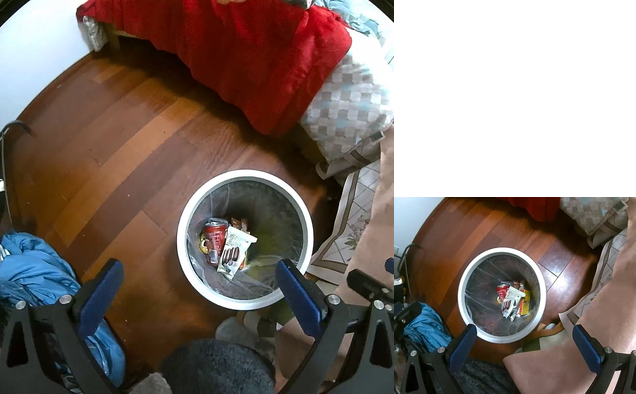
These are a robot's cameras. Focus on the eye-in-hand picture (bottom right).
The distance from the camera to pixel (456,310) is 25 inches.
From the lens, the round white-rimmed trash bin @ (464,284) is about 12 inches away.
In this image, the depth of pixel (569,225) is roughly 20 inches.
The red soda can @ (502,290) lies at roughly 18 inches from the camera.
